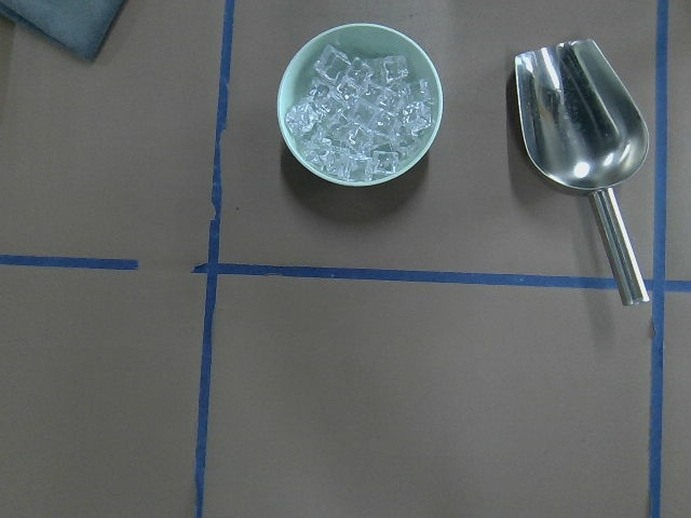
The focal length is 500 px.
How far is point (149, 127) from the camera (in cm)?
47.6
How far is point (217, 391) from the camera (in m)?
0.460
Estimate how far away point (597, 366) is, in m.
0.437
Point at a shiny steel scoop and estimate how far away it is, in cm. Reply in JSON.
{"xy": [581, 121], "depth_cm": 42.1}
